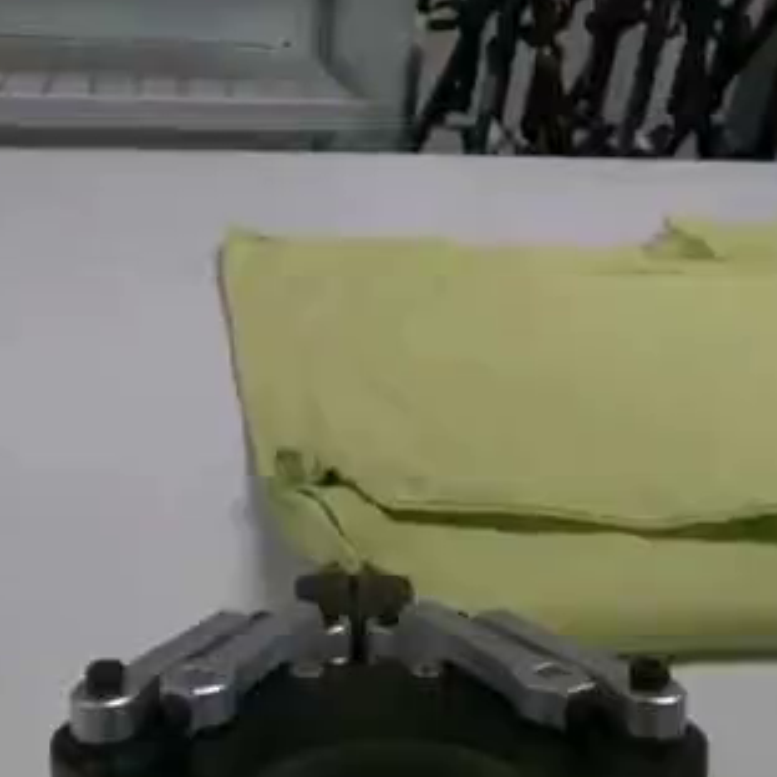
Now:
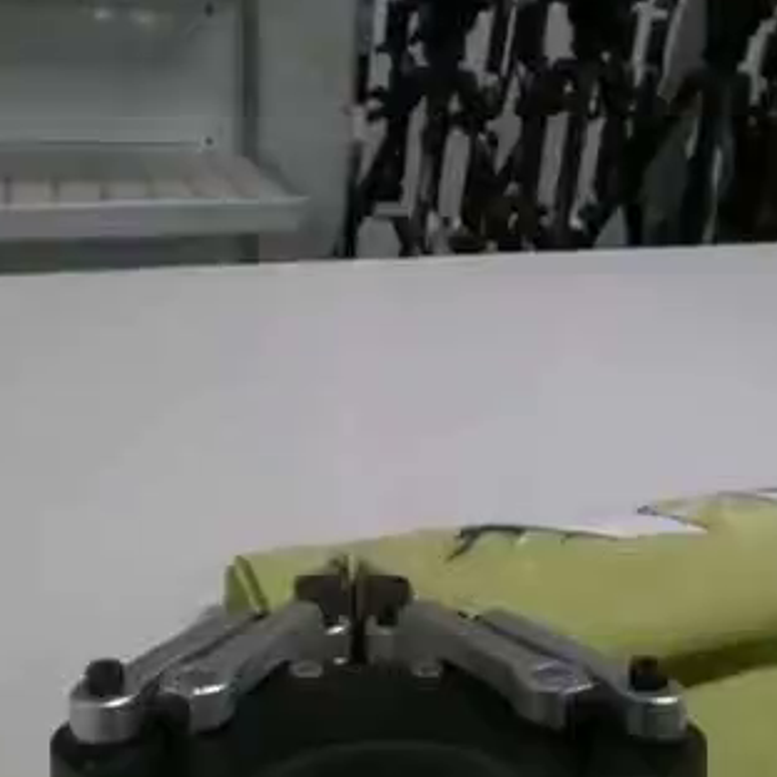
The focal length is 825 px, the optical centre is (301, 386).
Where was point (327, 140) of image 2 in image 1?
[392, 48]
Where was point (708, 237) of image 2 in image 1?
out of view
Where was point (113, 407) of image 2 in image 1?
[157, 253]
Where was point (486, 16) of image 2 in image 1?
out of view
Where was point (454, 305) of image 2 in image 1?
[469, 196]
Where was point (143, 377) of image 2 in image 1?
[185, 234]
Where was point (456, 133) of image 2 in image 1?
[522, 45]
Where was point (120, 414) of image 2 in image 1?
[162, 259]
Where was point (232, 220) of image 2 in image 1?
[298, 120]
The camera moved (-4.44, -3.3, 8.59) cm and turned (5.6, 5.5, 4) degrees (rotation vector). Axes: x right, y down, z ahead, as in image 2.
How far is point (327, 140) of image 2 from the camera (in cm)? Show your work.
Same point in image 1: (392, 48)
Lens distortion: small
Without the rotation = (392, 48) rotated by (-5.6, -5.5, -4) degrees = (291, 138)
Shift in x = 291 - 327 = -36 px
Pixels from centre = 291 - 301 = -10 px
Depth = (focal length * move right - pixels from centre * move ahead) / shift = (825 * (-4.44) - (-10) * 8.59) / (-36) = (-3663 - (-85.9)) / (-36) = -3577.1 / (-36) = 99.4 cm
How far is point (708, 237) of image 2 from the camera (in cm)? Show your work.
Same point in image 1: out of view, so can't triangulate
Estimated depth ≈ 138.8 cm
